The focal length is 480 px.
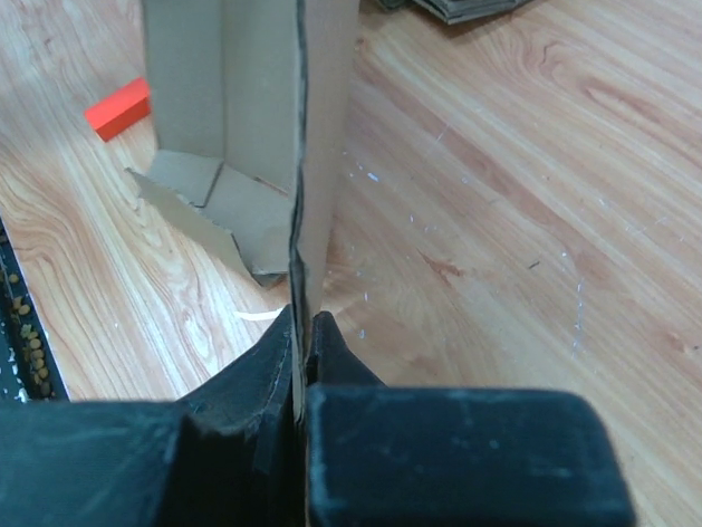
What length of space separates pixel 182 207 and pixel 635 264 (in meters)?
0.248

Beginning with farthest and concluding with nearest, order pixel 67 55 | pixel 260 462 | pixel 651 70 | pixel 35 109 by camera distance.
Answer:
pixel 67 55 → pixel 35 109 → pixel 651 70 → pixel 260 462

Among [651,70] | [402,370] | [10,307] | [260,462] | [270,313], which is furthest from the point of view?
[651,70]

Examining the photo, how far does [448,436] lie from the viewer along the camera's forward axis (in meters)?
0.032

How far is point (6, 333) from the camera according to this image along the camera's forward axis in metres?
0.270

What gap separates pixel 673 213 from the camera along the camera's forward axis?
0.859ft

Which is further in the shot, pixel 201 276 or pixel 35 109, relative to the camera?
pixel 35 109

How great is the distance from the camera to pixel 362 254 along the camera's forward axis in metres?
0.270

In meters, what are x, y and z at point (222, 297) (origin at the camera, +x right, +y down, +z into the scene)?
(-0.072, 0.019, 0.266)

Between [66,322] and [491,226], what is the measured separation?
0.818 feet

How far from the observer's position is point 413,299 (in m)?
0.254

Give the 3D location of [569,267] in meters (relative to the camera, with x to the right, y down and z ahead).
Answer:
(0.113, 0.002, 0.254)

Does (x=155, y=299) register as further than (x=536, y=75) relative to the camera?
No

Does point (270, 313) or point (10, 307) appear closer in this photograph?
point (270, 313)

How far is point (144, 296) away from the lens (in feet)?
0.891

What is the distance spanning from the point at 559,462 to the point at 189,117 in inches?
11.87

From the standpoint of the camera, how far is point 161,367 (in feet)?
0.823

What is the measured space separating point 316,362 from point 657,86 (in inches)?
12.32

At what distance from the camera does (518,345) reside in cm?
23.7

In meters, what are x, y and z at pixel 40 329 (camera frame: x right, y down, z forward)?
(-0.182, 0.039, 0.271)

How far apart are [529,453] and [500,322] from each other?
22.2 cm

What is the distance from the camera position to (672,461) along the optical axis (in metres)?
0.209

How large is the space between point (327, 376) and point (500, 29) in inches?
13.09
